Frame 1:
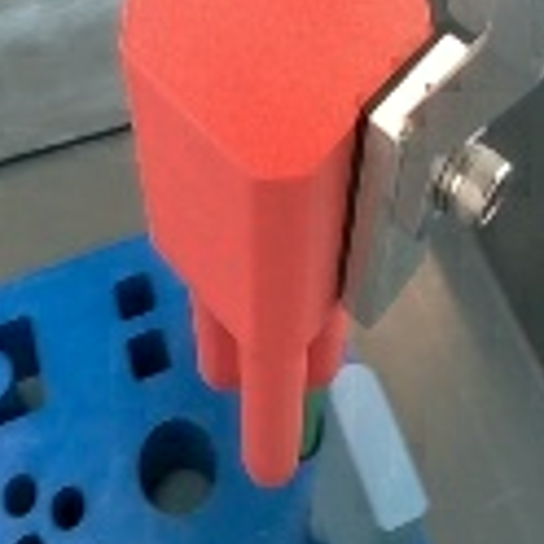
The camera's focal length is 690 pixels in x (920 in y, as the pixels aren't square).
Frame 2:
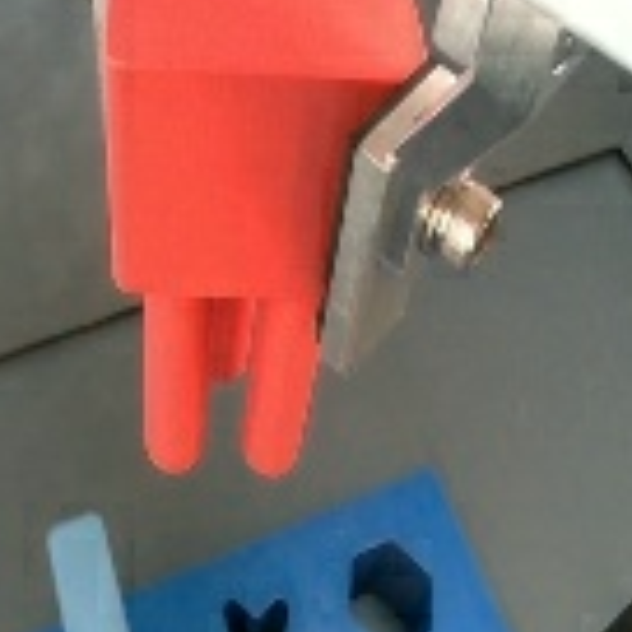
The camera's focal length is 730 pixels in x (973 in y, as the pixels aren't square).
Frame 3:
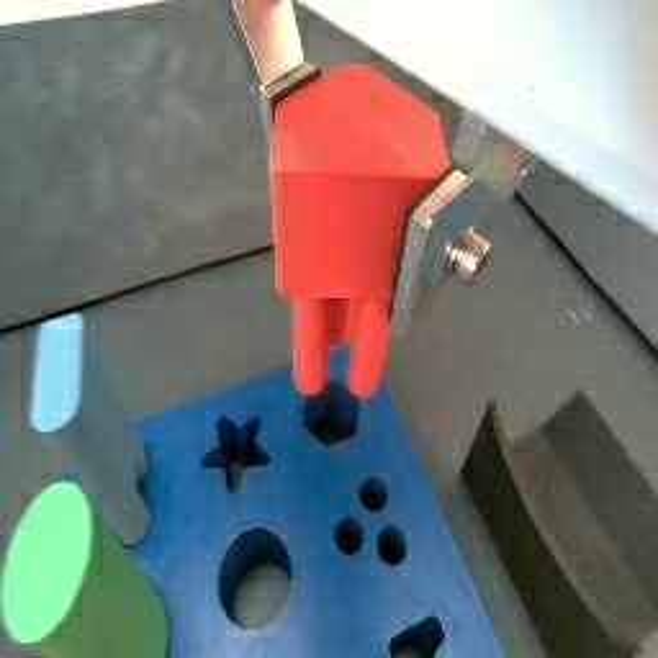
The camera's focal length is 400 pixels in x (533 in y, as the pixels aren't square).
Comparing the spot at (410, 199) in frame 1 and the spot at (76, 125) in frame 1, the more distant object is the spot at (76, 125) in frame 1.
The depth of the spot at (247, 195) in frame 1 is 0.107 m.
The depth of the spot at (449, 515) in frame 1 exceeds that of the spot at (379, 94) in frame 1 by 0.299 m.
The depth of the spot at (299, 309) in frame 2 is 0.160 m.
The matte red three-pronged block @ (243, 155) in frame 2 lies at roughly 0.123 m from the camera.
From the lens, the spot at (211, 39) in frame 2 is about 0.117 m away.
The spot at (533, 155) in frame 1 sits 0.442 m from the camera.
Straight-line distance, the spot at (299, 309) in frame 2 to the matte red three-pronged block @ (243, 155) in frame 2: 0.042 m.
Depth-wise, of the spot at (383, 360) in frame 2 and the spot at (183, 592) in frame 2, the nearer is the spot at (183, 592) in frame 2.
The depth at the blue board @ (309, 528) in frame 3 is 0.251 m.
